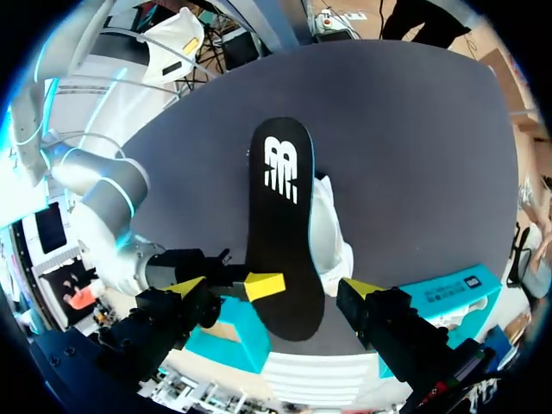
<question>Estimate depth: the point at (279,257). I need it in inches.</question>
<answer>I'd say 6.8 inches.</answer>
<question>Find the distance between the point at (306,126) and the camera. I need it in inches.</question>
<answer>The point at (306,126) sits about 14.5 inches away.</answer>
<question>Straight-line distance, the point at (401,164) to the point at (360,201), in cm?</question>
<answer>About 13.1 centimeters.</answer>
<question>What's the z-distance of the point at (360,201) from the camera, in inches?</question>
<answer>Maybe 14.6 inches.</answer>
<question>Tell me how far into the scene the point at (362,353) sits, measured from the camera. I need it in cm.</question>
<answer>46.2 centimeters or so.</answer>
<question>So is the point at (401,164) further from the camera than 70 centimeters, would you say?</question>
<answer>nope</answer>
